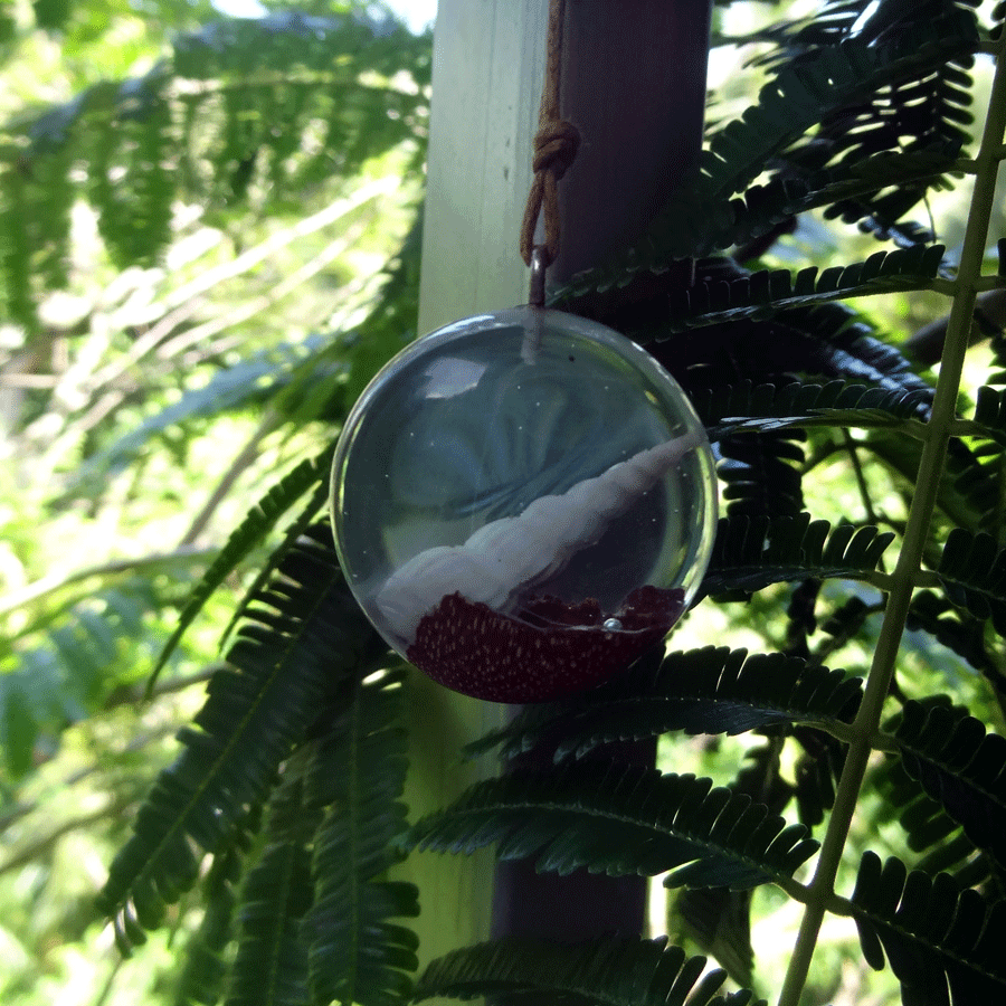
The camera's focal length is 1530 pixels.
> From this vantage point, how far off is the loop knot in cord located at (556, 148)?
Close to 0.158 meters.
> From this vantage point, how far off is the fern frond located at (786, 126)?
Close to 0.170 meters.
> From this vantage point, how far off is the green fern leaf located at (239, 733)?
Close to 0.199 meters.
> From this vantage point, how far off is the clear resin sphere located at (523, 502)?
Close to 0.146 meters.
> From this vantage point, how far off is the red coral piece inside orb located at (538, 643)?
Close to 0.149 meters.
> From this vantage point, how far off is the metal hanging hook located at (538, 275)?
Close to 0.157 meters.
